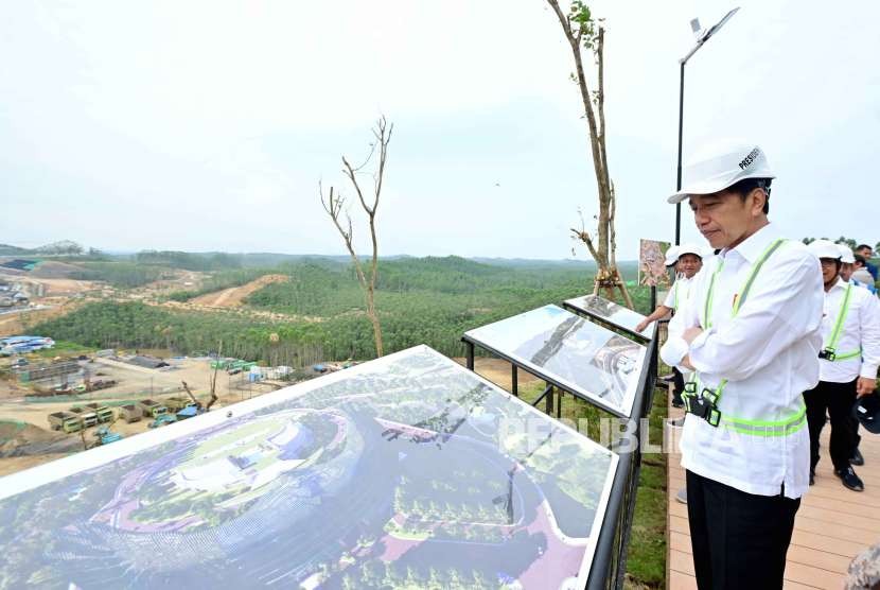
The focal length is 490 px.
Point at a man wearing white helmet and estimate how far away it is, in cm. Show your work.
Location: (848, 278)
Edge pixels: (848, 246), (857, 465)
Apparent span = √((857 − 848)² + (465 − 246)²) = 219 px
Real span ≈ 151.9 cm
Distance = focal length × real span ÷ apparent span = 490 × 151.9 ÷ 219 = 339.9 cm
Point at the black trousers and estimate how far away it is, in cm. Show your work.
Location: (839, 420)
Edge pixels: (829, 381), (836, 468)
Apparent span = √((836 − 829)² + (468 − 381)²) = 87 px
Real span ≈ 60.0 cm
Distance = focal length × real span ÷ apparent span = 490 × 60.0 ÷ 87 = 337.9 cm
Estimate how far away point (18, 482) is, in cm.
150.1
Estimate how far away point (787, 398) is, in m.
1.633
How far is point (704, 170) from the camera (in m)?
1.645
